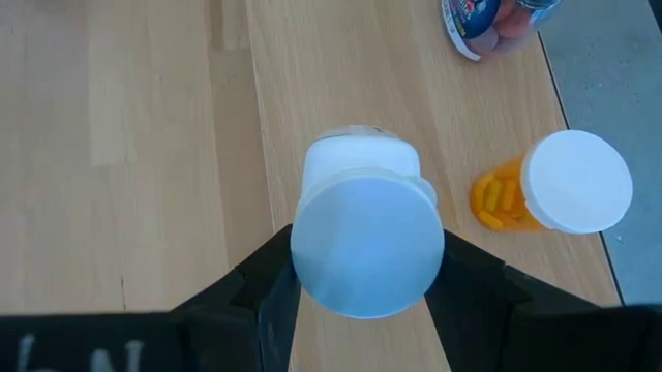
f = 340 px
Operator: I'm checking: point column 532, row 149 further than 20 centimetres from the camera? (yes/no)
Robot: No.
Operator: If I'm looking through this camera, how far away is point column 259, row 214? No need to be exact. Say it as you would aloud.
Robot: Twenty-four centimetres.
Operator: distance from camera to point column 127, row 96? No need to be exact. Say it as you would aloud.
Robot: Twenty-six centimetres.
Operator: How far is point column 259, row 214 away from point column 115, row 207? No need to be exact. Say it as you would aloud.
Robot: Eleven centimetres.
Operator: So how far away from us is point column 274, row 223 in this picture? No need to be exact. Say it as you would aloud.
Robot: Twenty centimetres.
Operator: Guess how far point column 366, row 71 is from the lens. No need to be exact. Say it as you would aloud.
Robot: Twenty-two centimetres.
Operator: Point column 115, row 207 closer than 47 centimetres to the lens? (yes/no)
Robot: Yes.
